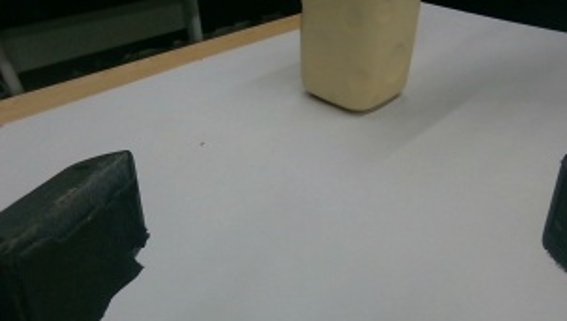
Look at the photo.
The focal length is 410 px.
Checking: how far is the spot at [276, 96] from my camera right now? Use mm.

Roughly 395 millimetres

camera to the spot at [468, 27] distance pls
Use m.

Roughly 0.566 metres

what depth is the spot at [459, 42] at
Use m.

Roughly 0.514 metres

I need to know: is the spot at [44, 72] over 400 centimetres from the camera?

No

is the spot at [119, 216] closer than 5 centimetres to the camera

No

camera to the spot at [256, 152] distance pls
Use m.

Roughly 0.317 metres

